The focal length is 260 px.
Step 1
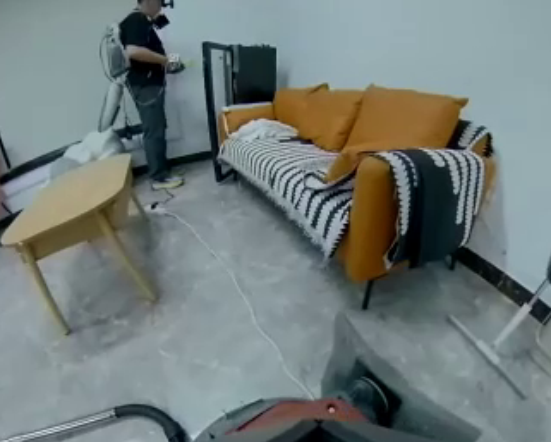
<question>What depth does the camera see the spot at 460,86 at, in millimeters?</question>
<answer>987 millimeters.</answer>
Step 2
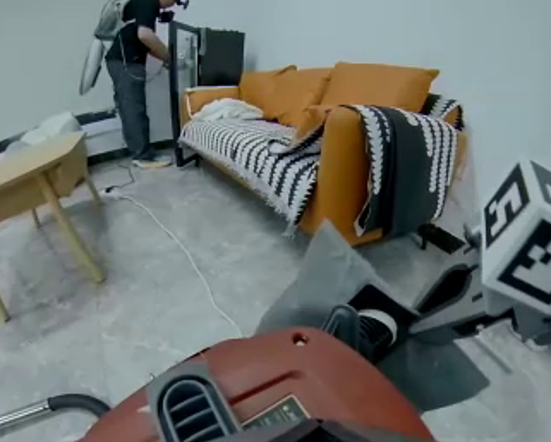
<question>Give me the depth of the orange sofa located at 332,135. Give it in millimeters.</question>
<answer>647 millimeters.</answer>
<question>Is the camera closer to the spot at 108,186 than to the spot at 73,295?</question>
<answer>No.</answer>
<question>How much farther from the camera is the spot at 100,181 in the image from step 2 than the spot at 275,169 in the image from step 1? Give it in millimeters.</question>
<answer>715 millimeters.</answer>
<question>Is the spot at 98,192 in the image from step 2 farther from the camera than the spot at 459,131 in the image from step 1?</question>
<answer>Yes.</answer>
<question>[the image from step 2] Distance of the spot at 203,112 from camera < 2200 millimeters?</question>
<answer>Yes.</answer>
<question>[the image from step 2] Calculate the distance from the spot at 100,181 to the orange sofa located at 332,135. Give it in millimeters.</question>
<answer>2006 millimeters.</answer>
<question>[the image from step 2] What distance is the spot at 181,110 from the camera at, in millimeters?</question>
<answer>1902 millimeters.</answer>
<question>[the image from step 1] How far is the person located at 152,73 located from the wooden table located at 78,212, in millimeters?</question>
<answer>1634 millimeters.</answer>
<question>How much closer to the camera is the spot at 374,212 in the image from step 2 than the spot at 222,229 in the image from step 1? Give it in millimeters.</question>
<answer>801 millimeters.</answer>
